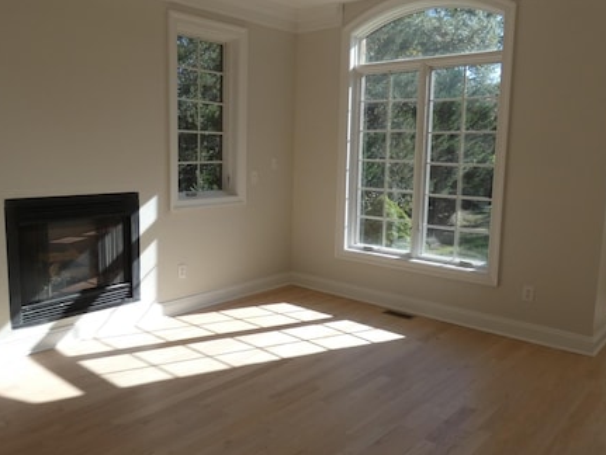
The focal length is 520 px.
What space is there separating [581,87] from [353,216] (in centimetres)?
219

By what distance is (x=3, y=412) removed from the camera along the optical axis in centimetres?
272

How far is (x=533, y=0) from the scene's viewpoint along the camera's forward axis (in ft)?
12.5

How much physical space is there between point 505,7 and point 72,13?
3.10 metres

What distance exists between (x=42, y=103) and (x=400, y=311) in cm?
328

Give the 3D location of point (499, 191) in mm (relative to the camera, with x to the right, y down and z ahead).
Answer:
(1510, -278, 4098)

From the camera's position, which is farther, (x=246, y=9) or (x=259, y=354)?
(x=246, y=9)

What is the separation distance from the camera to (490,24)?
4116mm

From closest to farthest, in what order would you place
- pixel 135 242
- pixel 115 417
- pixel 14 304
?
pixel 115 417 < pixel 14 304 < pixel 135 242

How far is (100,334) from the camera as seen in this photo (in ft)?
12.7

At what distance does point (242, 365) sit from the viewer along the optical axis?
341 centimetres

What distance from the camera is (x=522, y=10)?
3878 mm

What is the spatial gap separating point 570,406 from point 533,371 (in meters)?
0.48

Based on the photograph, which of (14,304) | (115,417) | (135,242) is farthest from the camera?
(135,242)

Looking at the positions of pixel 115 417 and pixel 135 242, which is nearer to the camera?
pixel 115 417

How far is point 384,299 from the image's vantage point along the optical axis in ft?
15.8

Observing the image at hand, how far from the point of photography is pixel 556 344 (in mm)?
3923

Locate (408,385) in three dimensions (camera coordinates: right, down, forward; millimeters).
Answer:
(637, 961, 3225)

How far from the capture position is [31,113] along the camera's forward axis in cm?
330

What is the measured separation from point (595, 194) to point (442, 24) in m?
1.81

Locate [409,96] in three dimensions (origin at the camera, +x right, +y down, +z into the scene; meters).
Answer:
(0.93, -1.15, 4.61)

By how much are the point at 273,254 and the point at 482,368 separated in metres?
2.45

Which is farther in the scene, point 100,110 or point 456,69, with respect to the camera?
point 456,69
